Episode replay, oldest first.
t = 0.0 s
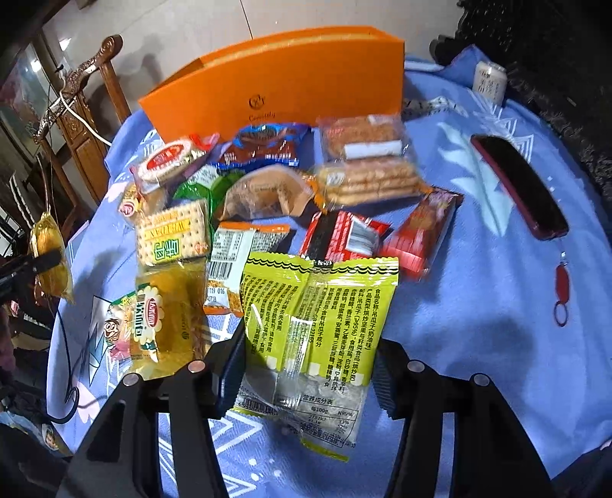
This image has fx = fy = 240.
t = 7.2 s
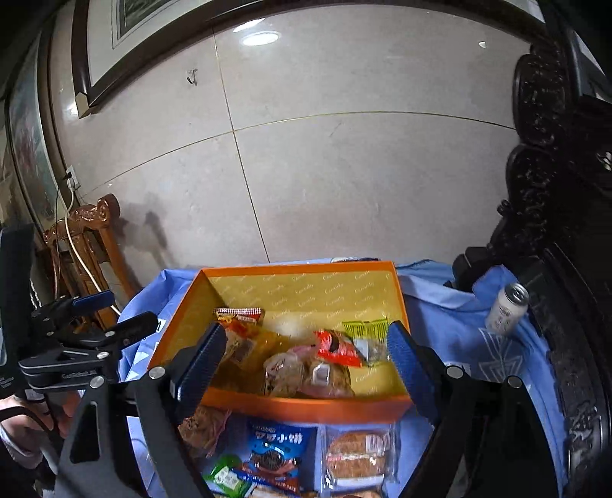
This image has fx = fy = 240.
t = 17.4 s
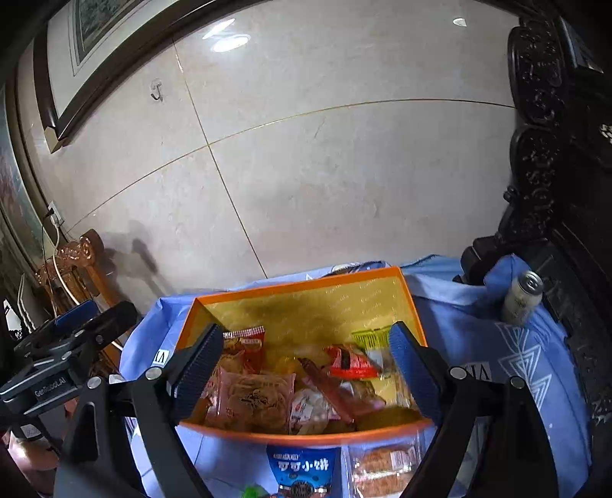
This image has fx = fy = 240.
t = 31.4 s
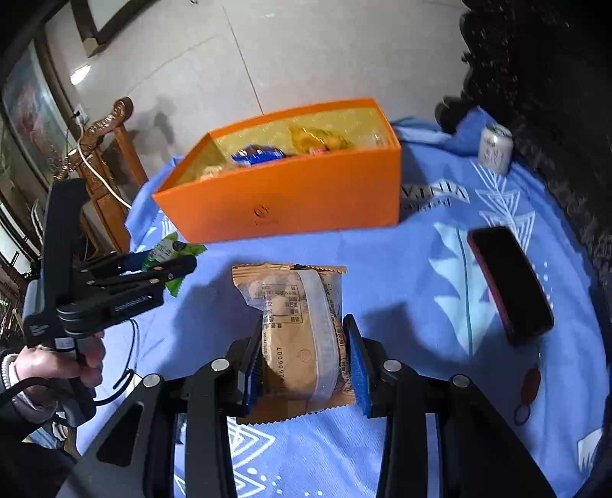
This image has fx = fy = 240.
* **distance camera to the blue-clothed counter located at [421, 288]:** 23.3 cm
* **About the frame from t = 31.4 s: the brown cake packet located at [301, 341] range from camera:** 9.9 cm
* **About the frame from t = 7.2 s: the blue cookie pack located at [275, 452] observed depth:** 21.7 cm
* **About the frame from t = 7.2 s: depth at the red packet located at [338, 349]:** 31.8 cm
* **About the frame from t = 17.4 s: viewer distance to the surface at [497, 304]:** 31.0 cm
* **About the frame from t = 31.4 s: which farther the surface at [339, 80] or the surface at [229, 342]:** the surface at [339, 80]
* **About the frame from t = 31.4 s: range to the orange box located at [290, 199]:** 27.6 cm
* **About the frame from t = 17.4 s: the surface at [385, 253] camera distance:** 42.7 cm
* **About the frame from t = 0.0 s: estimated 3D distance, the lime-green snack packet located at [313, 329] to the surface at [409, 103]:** 35.7 cm
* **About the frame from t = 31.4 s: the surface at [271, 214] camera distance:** 29.8 cm
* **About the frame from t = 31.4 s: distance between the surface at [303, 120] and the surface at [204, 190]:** 24.0 cm
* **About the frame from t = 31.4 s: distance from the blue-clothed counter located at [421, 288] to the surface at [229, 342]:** 22.4 cm
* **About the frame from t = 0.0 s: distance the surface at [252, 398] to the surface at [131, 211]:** 23.9 cm
